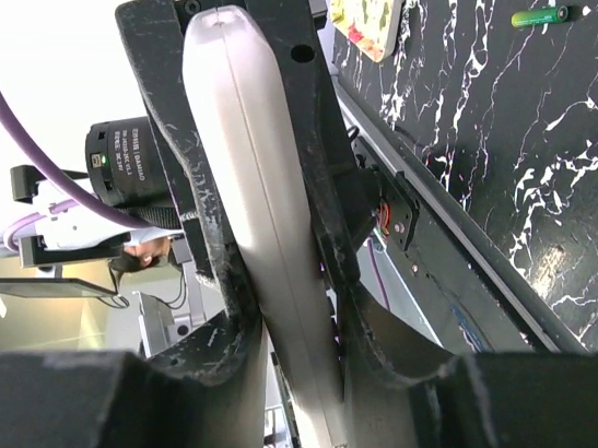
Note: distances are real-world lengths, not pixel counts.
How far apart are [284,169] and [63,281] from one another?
0.803 metres

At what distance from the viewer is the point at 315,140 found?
108 millimetres

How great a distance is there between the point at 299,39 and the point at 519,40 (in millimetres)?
261

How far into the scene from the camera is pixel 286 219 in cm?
8.8

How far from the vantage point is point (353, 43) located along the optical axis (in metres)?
0.594

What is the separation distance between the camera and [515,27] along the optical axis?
321 mm

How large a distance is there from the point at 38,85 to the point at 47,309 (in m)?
3.047

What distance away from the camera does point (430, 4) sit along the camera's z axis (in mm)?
429

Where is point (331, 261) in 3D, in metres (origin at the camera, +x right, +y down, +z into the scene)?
(0.007, 0.008, 0.090)

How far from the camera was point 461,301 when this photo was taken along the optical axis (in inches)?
17.38

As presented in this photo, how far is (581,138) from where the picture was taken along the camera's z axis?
0.912ft

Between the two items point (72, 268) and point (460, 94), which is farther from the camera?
point (72, 268)

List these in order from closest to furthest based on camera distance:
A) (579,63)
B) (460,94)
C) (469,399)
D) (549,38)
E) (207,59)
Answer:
(469,399) < (207,59) < (579,63) < (549,38) < (460,94)

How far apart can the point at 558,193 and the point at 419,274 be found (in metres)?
0.239

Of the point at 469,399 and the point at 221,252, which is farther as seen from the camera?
the point at 221,252

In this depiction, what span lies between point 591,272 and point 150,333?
665mm

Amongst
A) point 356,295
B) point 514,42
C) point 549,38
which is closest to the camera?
point 356,295

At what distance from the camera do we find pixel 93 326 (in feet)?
11.115

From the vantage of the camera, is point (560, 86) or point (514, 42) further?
point (514, 42)

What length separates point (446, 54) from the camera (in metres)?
0.413

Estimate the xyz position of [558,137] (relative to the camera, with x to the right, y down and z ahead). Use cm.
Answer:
(18.5, -6.2, 29.7)

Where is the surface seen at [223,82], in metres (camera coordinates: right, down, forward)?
(-0.014, -0.026, 0.078)

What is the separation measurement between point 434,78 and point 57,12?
0.563 metres
